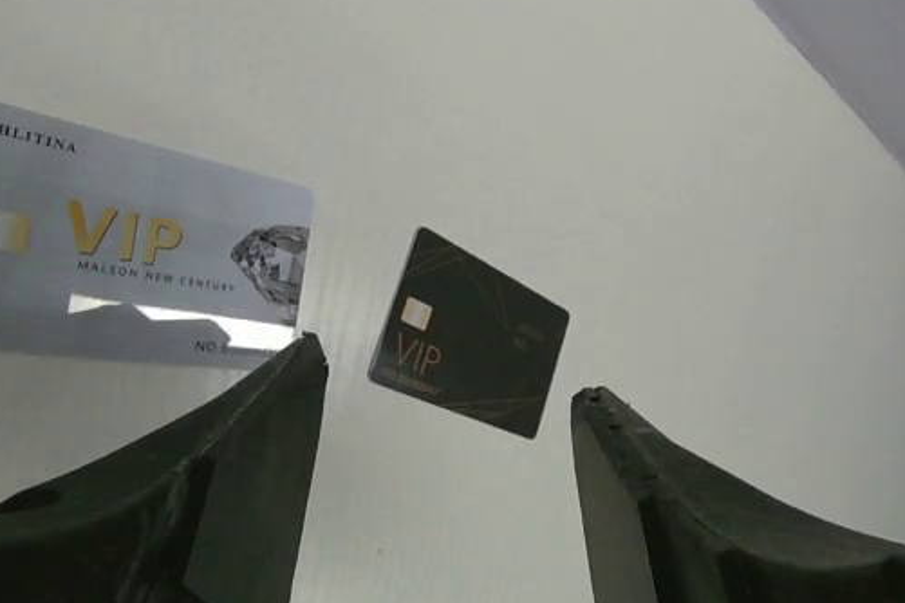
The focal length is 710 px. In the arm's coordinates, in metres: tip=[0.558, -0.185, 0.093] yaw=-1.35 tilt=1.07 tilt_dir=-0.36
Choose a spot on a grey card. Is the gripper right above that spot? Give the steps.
Grey card: pixel (91, 242)
Where the gripper would land: (293, 374)
Error right in the picture ≈ -0.051 m
Error up in the picture ≈ 0.034 m
Picture right, in the arm's axes = (cos(yaw), sin(yaw)) = (cos(-1.35), sin(-1.35)) = (0.219, -0.976)
Picture up, in the arm's axes = (-sin(yaw), cos(yaw)) = (0.976, 0.219)
Move = error right × picture right + error up × picture up = -0.051 × (0.219, -0.976) + 0.034 × (0.976, 0.219) = (0.022, 0.057) m
Goal = tip + move = (0.558, -0.185) + (0.022, 0.057) = (0.580, -0.128) m
Distance to move = √(0.022² + 0.057²) = 0.061 m
Lined up (within 0.02 m)? 0.061 ≥ 0.02, so no
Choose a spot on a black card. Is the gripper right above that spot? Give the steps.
Black card: pixel (468, 345)
Where the gripper would land: (293, 374)
Error right in the picture ≈ 0.066 m
Error up in the picture ≈ 0.003 m
Picture right, in the arm's axes = (cos(yaw), sin(yaw)) = (cos(-1.35), sin(-1.35)) = (0.219, -0.976)
Picture up, in the arm's axes = (-sin(yaw), cos(yaw)) = (0.976, 0.219)
Move = error right × picture right + error up × picture up = 0.066 × (0.219, -0.976) + 0.003 × (0.976, 0.219) = (0.017, -0.064) m
Goal = tip + move = (0.558, -0.185) + (0.017, -0.064) = (0.575, -0.249) m
Distance to move = √(0.017² + (-0.064)²) = 0.066 m
Lined up (within 0.02 m)? 0.066 ≥ 0.02, so no
